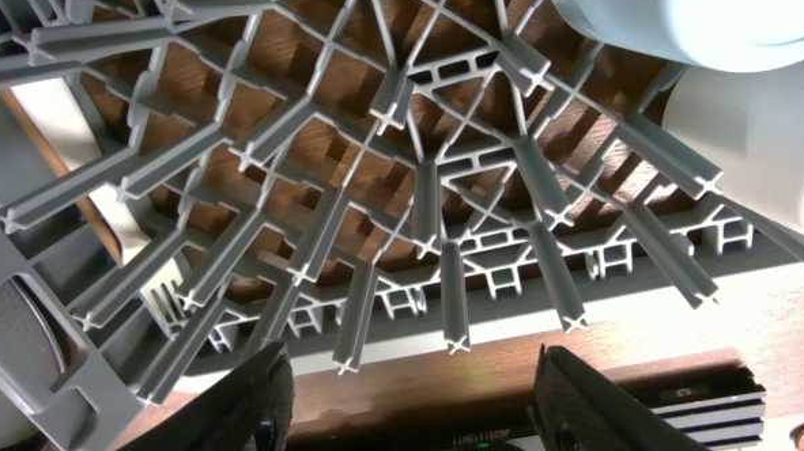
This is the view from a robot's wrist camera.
wrist-cam TCP alignment to the blue cup seen at 704,11 = right 6.7cm, up 7.0cm
end effector to the blue cup seen at 704,11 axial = 3.9cm
